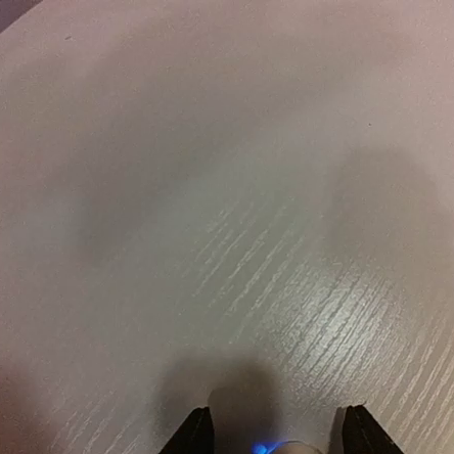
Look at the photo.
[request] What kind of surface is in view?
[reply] A pale, smooth tabletop with a wood-grain texture
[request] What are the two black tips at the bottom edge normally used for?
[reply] They look like gripper fingers, which are used to grasp and hold objects.
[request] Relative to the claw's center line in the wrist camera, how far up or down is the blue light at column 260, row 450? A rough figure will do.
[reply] down: 1cm
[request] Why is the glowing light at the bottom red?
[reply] The glowing light at the bottom is blue, not red.
